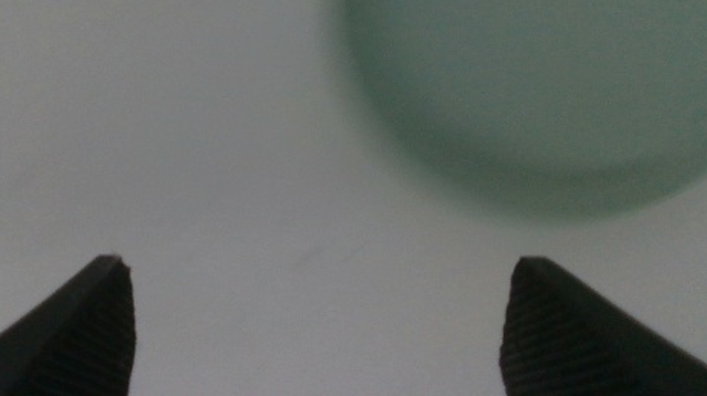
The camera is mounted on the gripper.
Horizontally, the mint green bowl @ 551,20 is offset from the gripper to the right.
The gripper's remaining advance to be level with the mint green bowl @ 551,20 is 182 millimetres.
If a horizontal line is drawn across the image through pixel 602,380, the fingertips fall above it.
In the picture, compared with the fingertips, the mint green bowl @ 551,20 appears higher.
